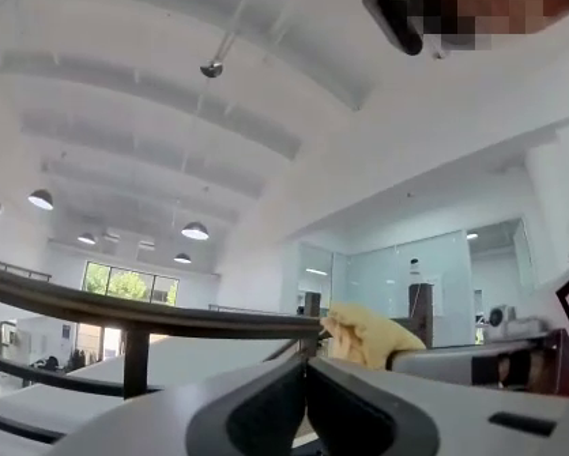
The spot at (x=302, y=270) — depth? Reply in plain English.
Answer: Maybe 3.95m.
The spot at (x=304, y=198) — depth? Reply in plain English.
Answer: Maybe 3.23m.
The spot at (x=316, y=70) — depth? Reply in plain English.
Answer: Maybe 2.28m.
The spot at (x=293, y=199) — depth? Reply in plain English.
Answer: Maybe 3.52m.
The spot at (x=424, y=335) — depth? Reply in plain English.
Answer: Maybe 1.18m.
